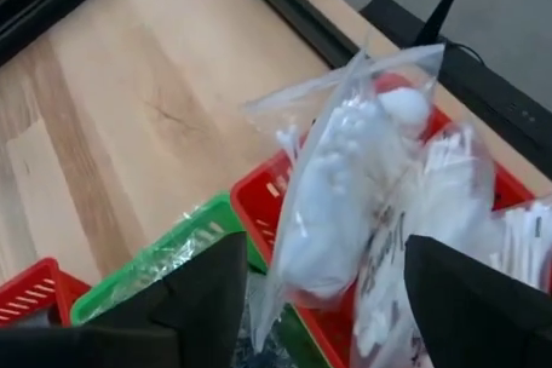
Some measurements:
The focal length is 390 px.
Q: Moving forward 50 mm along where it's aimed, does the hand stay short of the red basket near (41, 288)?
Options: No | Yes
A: Yes
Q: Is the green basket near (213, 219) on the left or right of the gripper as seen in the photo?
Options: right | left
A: left
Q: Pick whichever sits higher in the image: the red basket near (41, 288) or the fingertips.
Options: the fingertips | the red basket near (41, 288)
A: the fingertips
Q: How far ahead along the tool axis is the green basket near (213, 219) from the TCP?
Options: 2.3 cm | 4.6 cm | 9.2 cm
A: 9.2 cm
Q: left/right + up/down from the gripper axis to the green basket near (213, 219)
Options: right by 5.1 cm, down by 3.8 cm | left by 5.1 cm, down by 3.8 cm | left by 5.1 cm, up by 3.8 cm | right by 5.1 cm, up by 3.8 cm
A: left by 5.1 cm, down by 3.8 cm
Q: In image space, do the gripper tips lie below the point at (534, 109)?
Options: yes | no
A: yes
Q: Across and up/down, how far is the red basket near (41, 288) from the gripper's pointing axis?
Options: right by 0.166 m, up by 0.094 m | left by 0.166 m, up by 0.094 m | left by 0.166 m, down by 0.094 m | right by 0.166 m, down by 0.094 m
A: left by 0.166 m, down by 0.094 m
